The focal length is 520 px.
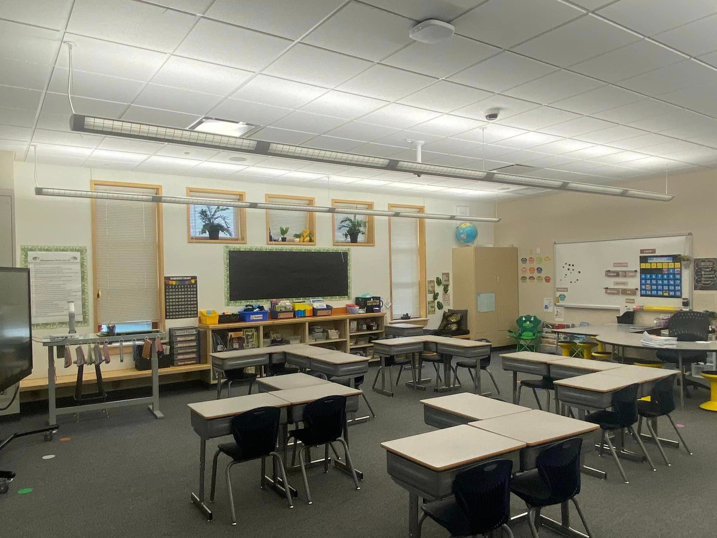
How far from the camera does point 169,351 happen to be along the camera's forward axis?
7.49 m

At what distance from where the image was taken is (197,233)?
8.19m

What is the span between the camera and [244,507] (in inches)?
148

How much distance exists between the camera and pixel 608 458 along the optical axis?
4.57 m

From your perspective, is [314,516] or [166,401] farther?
[166,401]

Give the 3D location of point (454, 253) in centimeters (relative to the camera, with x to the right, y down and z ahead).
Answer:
(202, -32, 1089)

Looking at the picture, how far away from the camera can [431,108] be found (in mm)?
4834

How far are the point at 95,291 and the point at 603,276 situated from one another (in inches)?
332

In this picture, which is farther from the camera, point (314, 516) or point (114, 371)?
point (114, 371)

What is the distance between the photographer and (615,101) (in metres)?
4.66

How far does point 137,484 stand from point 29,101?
11.0 feet

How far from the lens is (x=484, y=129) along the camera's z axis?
5.52m

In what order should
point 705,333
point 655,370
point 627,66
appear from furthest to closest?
point 705,333 → point 655,370 → point 627,66

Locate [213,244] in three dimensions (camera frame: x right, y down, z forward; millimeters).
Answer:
(-2286, -378, 8234)

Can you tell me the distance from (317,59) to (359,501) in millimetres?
3230

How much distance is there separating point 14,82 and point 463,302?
8.45 m

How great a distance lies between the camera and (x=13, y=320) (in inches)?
191

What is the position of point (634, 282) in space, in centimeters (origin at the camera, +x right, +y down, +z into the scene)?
(480, 23, 895)

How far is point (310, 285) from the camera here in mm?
9078

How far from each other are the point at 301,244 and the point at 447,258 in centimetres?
342

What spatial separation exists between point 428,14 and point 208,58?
157 cm

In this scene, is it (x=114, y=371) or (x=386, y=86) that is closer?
(x=386, y=86)

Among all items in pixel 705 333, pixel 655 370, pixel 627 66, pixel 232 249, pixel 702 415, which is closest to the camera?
pixel 627 66
